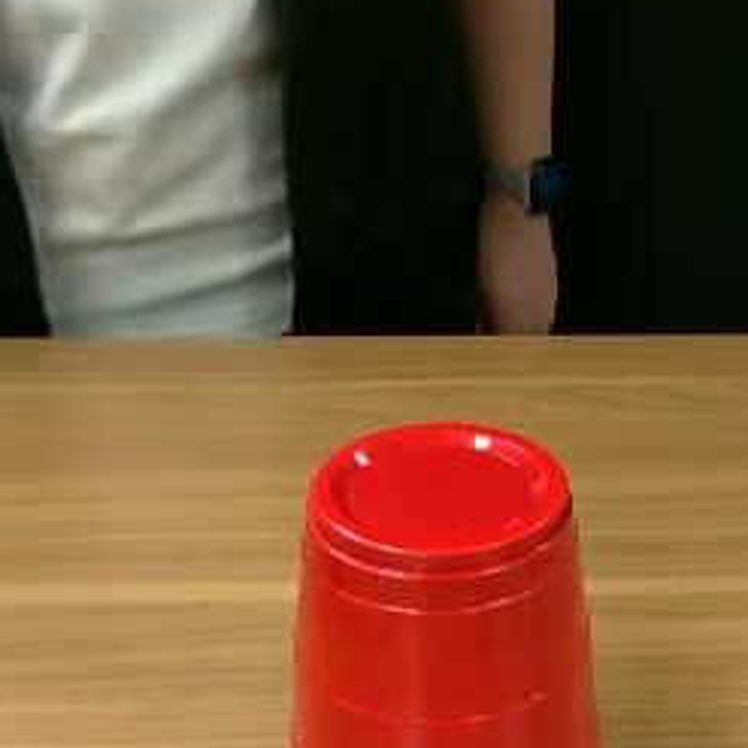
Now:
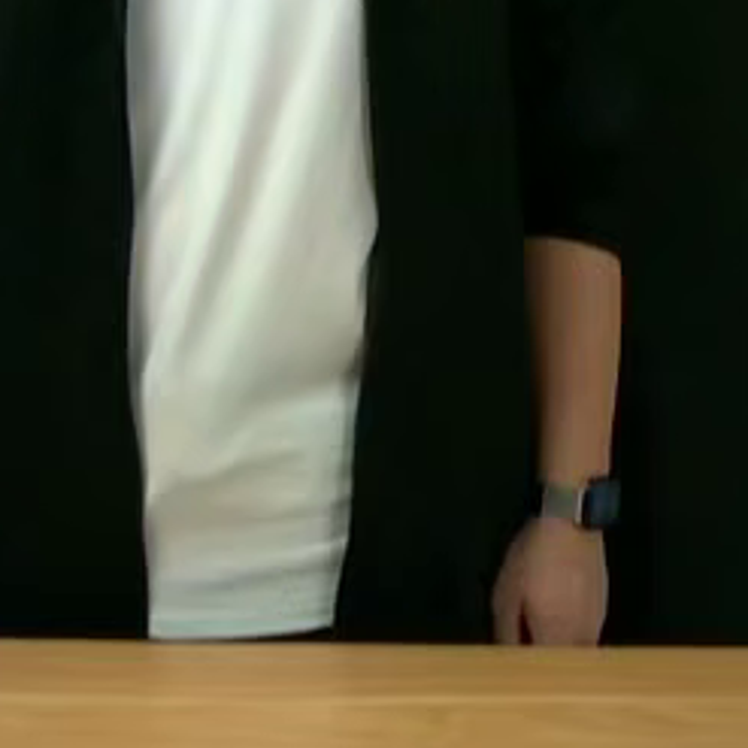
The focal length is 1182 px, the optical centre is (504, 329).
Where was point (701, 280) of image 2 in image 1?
out of view
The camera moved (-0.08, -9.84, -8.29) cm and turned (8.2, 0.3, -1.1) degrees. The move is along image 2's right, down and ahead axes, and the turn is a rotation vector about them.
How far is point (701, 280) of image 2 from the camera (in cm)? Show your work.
Same point in image 1: out of view, so can't triangulate
Depth by eye ≈ 96.1 cm
